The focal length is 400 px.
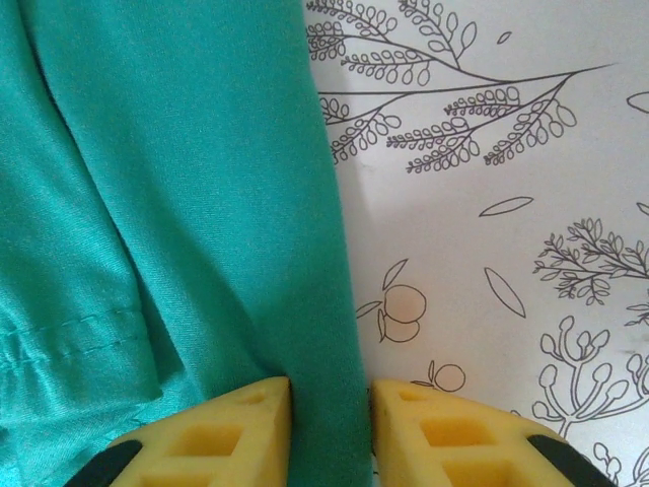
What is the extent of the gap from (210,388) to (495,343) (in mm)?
64

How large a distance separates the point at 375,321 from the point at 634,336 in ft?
0.181

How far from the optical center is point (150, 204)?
0.085 m

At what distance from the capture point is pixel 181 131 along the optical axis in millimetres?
83

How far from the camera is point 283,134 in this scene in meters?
0.081

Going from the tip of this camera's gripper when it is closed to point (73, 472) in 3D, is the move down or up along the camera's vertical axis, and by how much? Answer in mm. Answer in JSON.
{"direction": "down", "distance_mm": 20}

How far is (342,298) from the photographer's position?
85 millimetres

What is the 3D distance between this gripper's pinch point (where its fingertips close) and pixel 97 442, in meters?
0.058

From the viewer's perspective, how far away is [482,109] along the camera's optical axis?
0.079 meters

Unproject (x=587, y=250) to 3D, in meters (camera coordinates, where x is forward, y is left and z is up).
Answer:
(0.082, -0.054, -0.001)

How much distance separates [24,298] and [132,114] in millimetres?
47

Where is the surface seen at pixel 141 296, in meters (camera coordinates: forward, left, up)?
(0.091, 0.043, -0.012)

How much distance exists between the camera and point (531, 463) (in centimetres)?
5.6

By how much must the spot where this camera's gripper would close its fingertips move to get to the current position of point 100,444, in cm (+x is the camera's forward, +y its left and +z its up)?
(0.1, 5.6, -1.3)

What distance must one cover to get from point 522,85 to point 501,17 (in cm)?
1.4

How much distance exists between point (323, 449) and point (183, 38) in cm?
9.3

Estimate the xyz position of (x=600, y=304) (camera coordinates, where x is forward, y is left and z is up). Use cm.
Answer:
(8.3, -5.8, -1.3)

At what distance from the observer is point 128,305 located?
0.089 m

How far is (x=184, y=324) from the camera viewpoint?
0.284ft

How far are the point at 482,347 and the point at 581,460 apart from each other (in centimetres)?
3.2

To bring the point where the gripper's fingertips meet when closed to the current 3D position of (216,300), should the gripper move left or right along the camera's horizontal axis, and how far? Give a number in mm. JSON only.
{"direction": "left", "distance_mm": 26}

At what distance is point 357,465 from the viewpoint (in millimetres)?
90
